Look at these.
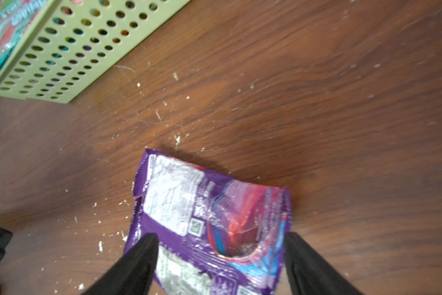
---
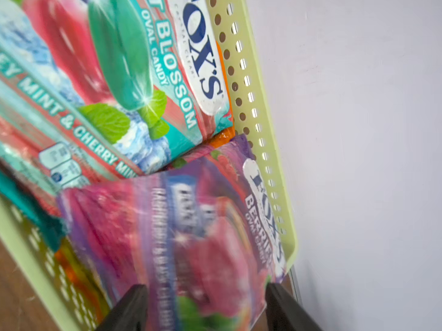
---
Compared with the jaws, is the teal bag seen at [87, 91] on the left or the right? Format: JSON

{"result": "left"}

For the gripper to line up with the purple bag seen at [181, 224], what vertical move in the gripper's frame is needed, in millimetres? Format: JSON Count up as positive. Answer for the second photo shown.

{"up_mm": 11}

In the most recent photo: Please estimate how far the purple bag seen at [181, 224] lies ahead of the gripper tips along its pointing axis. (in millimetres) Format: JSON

{"result_mm": 36}

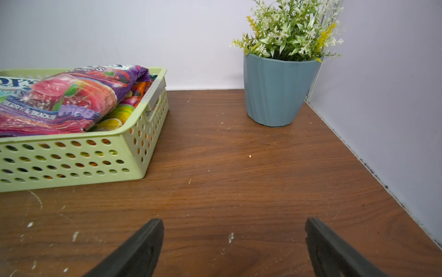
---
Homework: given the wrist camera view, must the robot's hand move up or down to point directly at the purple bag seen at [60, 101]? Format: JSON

{"result": "up"}

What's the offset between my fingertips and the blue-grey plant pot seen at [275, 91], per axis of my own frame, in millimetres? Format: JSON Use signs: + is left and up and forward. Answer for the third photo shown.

{"left_mm": -82, "up_mm": 38, "forward_mm": 206}

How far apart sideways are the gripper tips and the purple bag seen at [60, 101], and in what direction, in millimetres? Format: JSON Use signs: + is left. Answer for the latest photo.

{"left_mm": 192}

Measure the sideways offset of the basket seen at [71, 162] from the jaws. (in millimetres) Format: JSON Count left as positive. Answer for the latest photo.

{"left_mm": 181}

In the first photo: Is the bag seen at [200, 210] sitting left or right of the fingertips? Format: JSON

{"result": "left"}

